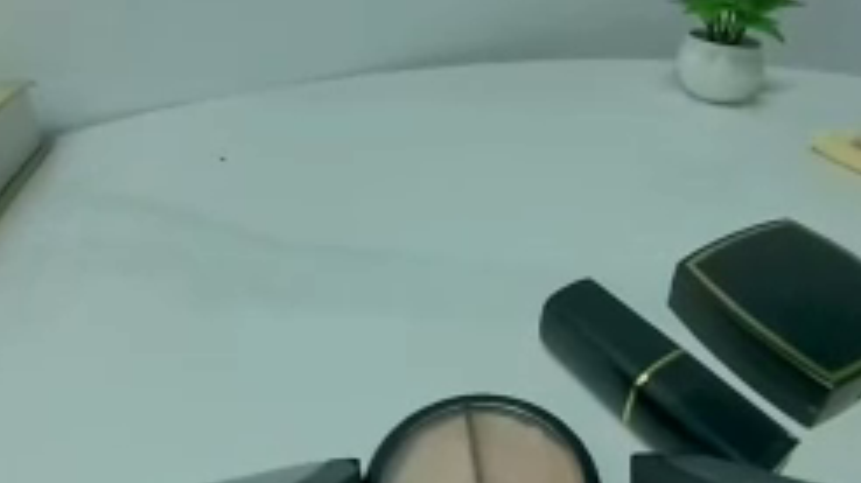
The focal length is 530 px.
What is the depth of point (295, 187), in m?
0.240
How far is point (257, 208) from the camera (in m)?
0.224
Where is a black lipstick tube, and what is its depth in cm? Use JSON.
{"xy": [666, 376], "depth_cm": 12.3}
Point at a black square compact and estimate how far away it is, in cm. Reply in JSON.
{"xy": [799, 309], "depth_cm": 14.4}
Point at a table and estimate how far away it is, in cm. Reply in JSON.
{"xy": [274, 271], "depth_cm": 18.6}
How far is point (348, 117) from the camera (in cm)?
31.8
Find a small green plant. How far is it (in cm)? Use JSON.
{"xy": [726, 19], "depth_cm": 31.3}
